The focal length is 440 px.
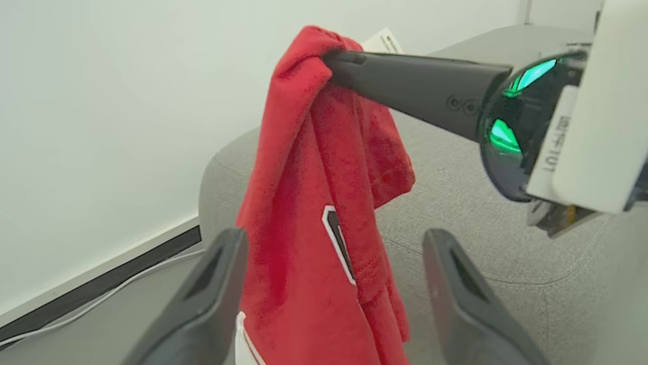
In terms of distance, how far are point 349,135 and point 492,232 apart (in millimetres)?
290

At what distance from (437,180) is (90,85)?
571 mm

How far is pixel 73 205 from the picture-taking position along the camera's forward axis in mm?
752

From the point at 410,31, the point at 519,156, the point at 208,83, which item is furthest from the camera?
the point at 410,31

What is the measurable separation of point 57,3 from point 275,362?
0.67 metres

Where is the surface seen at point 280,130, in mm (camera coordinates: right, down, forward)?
(-17, -20, 178)

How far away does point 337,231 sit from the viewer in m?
0.20

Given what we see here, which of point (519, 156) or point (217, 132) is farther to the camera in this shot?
point (217, 132)

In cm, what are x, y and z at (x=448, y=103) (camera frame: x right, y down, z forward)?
(4.5, -2.8, 16.3)

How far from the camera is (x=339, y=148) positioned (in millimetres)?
194

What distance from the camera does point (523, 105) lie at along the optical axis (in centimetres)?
14.6

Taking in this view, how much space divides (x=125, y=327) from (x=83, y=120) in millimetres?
365

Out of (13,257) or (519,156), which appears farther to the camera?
(13,257)

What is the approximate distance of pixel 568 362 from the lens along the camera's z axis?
39.4 cm

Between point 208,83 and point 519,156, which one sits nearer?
point 519,156

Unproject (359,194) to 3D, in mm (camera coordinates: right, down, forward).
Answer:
(16, 6, 198)

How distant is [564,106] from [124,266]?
87.8cm

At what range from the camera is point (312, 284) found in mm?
201

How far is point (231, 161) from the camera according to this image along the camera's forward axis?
2.056 ft

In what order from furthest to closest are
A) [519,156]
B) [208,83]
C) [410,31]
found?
[410,31], [208,83], [519,156]

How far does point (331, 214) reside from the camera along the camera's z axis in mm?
196

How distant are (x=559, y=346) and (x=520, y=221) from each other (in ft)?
0.40

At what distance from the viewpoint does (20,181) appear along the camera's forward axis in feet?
2.23
